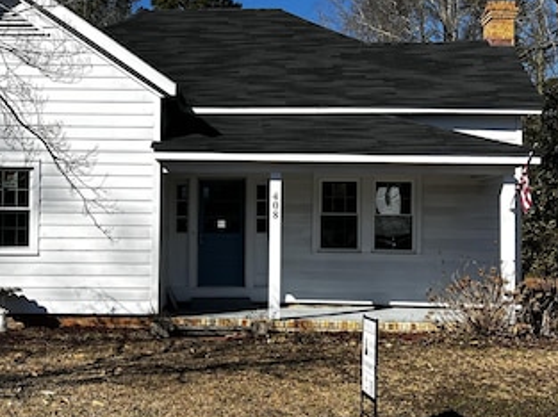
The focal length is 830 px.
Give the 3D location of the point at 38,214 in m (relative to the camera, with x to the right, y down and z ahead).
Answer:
(-3.69, 0.10, 12.46)

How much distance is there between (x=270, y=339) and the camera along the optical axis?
38.2 ft

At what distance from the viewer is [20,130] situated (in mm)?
12426

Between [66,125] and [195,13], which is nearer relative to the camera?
[66,125]

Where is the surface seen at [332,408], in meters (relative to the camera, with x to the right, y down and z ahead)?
(0.49, 1.86, 7.71)

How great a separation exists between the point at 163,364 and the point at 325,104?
6.24 meters

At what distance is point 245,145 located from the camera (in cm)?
1253

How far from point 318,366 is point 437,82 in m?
7.38

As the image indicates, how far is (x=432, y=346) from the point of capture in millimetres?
11410

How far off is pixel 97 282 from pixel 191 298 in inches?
85.4

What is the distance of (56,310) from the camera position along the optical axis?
12404 mm

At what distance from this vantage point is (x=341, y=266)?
14.3m

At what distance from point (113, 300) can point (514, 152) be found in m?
6.43

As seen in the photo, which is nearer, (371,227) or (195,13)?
(371,227)

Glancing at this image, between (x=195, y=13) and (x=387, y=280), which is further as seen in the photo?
(x=195, y=13)

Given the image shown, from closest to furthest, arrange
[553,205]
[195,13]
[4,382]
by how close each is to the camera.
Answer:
[4,382], [195,13], [553,205]

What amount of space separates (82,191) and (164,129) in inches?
66.4

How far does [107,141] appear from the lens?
41.1ft

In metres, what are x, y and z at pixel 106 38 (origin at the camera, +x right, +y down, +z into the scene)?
(-2.60, -2.56, 12.27)

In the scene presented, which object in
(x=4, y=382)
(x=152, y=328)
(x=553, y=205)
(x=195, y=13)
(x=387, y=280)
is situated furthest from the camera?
(x=553, y=205)

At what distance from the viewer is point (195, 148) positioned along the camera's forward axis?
1235 cm

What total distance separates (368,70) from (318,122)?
2423 mm

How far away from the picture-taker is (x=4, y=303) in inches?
481
